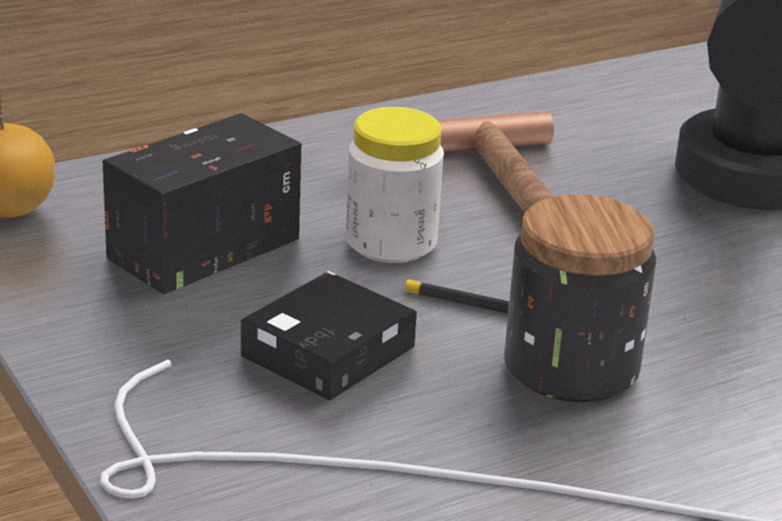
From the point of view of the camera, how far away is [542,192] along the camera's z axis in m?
1.211

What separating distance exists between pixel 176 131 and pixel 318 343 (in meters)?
2.036

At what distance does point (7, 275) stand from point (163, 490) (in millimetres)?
263

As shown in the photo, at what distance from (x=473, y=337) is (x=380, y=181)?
12.7cm

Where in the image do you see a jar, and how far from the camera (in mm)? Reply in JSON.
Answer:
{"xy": [580, 297], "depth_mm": 979}

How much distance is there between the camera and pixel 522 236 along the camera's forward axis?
1003 millimetres

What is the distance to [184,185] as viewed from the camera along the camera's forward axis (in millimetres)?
1083

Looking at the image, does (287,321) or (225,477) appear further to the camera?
(287,321)

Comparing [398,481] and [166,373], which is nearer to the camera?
[398,481]

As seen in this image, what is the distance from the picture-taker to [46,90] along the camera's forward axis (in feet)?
10.262

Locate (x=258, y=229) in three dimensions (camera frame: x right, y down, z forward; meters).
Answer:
(-0.091, -0.022, 1.149)

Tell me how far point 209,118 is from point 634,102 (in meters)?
1.722

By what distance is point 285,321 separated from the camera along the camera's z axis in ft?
3.390

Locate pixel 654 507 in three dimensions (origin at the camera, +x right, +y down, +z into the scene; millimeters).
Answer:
(147, 138, 930)

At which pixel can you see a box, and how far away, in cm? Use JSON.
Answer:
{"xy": [328, 334], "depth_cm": 102.2}

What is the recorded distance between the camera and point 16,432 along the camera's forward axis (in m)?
2.180

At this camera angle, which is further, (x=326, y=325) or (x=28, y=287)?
(x=28, y=287)

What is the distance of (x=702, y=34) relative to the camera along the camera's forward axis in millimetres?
3543

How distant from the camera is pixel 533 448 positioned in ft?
3.205
